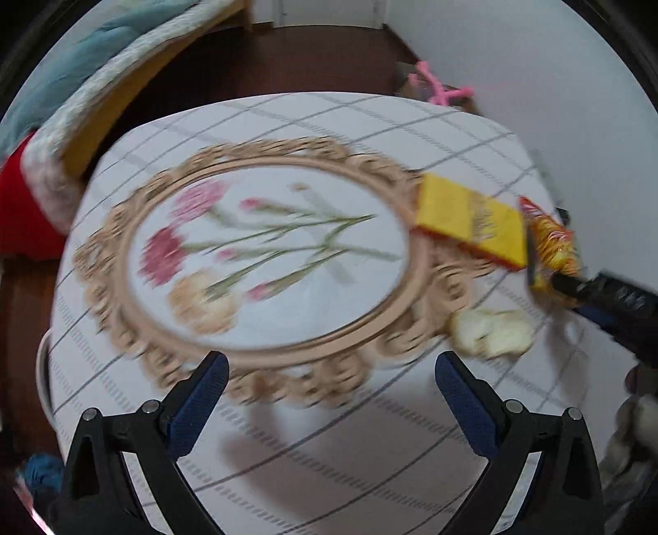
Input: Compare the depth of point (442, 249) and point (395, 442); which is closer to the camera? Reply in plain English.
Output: Point (395, 442) is closer.
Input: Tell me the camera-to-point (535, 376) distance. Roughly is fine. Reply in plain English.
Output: Close to 14 cm.
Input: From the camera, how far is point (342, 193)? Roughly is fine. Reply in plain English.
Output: Looks like 18 cm.
